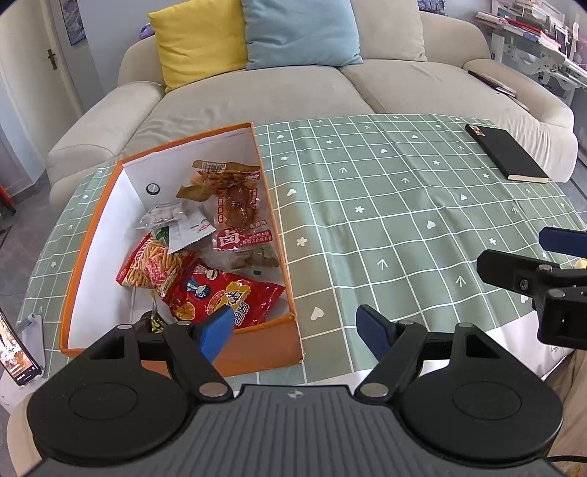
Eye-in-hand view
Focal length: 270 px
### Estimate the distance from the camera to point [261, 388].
6.1 cm

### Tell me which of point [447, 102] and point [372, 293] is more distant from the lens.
Point [447, 102]

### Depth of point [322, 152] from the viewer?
48.8 cm

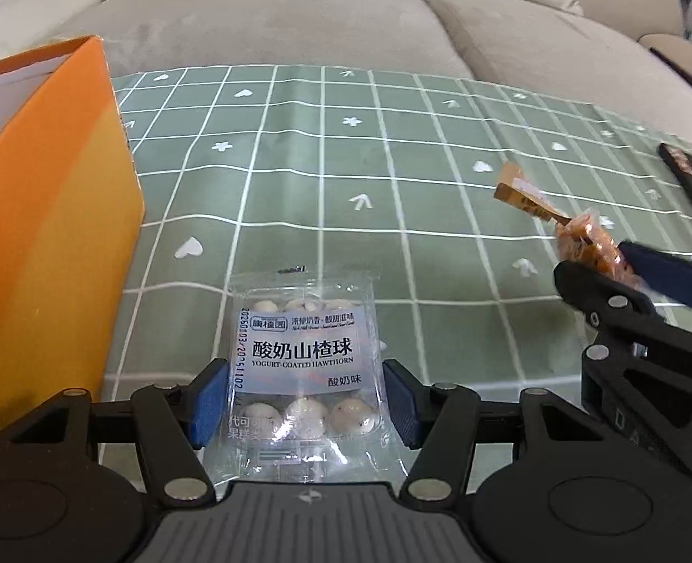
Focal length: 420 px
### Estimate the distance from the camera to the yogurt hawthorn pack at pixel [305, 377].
14.4 cm

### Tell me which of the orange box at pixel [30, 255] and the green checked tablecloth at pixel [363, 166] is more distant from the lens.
The green checked tablecloth

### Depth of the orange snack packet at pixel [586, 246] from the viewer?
15.2 cm

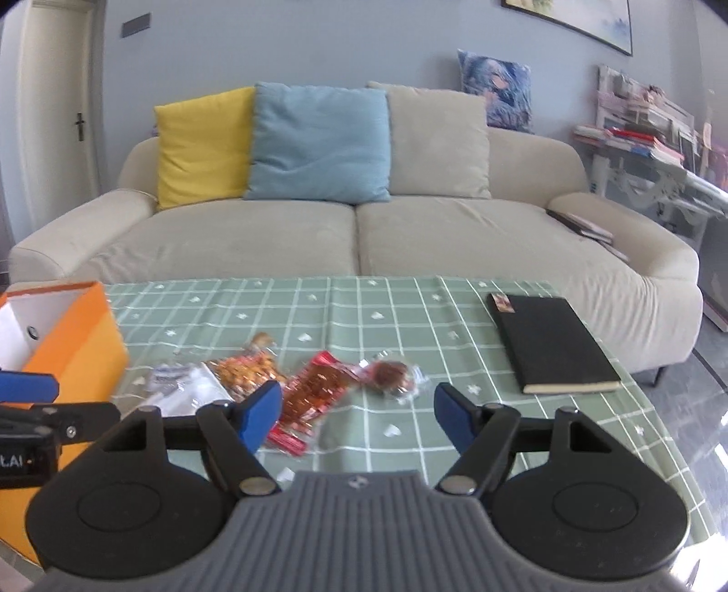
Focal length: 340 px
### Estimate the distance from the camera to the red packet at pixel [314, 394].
31.9 cm

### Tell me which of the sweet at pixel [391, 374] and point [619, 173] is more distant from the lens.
Point [619, 173]

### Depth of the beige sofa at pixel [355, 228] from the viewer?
80.9 cm

